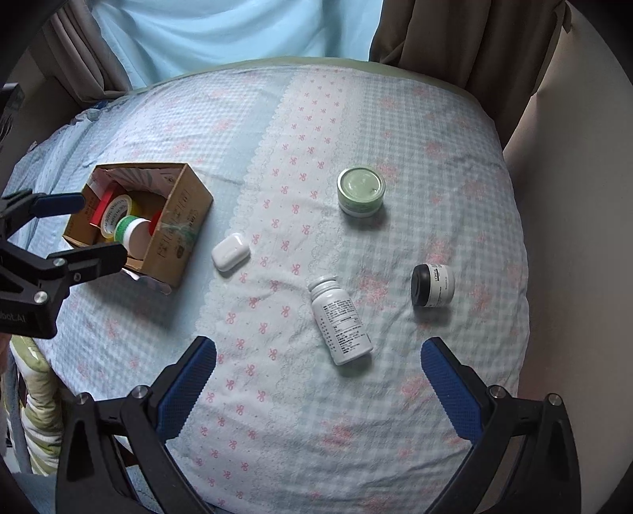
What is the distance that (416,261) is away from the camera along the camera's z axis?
314mm

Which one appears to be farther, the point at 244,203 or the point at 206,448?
the point at 244,203

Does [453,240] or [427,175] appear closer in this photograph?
[453,240]

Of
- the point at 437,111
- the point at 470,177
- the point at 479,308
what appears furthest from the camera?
the point at 437,111

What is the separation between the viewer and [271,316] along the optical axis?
0.313 m

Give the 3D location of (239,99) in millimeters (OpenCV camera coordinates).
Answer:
(-181, -405, 445)

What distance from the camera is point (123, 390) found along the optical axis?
0.277 m

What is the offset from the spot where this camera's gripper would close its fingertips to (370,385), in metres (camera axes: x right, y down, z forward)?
(0.065, 0.105, 0.143)

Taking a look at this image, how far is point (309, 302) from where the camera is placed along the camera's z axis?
316mm

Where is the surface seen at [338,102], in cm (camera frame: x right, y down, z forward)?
(4.6, -35.1, 41.5)

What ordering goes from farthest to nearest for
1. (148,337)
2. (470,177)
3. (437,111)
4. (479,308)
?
(437,111) → (470,177) → (148,337) → (479,308)

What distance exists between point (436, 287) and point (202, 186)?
356 mm

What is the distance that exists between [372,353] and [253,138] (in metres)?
0.415

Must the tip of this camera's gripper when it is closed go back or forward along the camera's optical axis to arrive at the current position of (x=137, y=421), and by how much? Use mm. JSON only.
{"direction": "back", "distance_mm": 79}

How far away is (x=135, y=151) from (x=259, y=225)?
0.462m

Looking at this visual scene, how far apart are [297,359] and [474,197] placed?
1.242 feet

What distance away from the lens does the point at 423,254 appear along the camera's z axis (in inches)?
12.45

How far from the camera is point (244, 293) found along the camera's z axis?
0.323 meters

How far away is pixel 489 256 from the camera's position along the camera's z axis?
0.306 meters

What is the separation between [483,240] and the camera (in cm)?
31.5

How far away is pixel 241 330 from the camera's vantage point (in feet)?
1.009

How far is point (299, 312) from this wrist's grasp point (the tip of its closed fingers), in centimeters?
18.6

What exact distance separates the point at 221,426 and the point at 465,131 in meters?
0.686

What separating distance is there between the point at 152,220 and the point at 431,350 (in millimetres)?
405

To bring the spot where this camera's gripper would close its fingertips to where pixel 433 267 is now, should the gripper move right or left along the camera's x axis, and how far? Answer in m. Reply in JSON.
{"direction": "right", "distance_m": 0.138}

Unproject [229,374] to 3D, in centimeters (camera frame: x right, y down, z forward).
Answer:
(-11.7, 13.8, 29.0)

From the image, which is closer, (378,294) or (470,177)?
(378,294)
